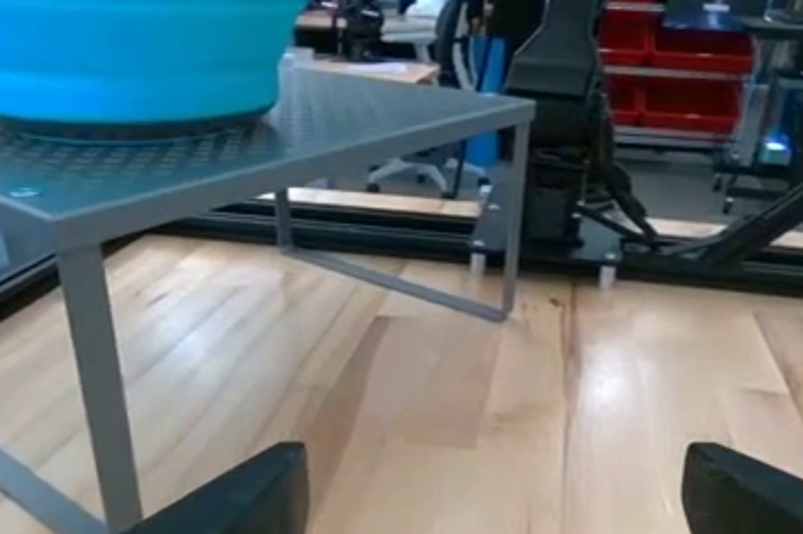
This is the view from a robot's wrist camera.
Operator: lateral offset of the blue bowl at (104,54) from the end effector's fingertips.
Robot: With respect to the gripper tips, the lateral displacement of the blue bowl at (104,54) is 13.8 centimeters to the left.
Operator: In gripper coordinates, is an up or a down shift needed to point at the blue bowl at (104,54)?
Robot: For pointing at the blue bowl at (104,54), the required vertical shift in the gripper's frame is up.
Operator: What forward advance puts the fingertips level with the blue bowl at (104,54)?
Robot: In the gripper's forward direction, the gap from the tips to the blue bowl at (104,54) measures 20.1 centimeters.
